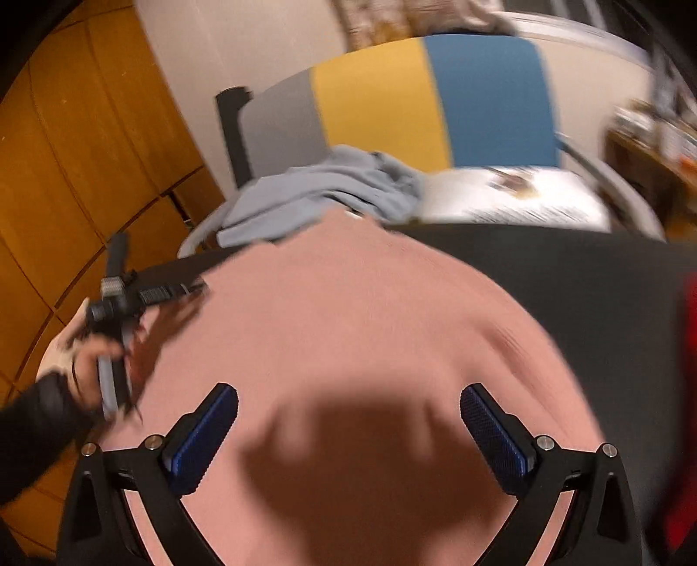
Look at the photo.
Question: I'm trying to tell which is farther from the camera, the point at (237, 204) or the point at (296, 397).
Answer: the point at (237, 204)

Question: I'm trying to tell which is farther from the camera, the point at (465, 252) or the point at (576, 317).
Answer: the point at (465, 252)

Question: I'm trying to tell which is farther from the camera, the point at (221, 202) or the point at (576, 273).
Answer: the point at (221, 202)

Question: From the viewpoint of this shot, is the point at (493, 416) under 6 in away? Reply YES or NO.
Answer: YES

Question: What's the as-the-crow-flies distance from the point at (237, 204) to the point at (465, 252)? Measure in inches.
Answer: about 31.8 in

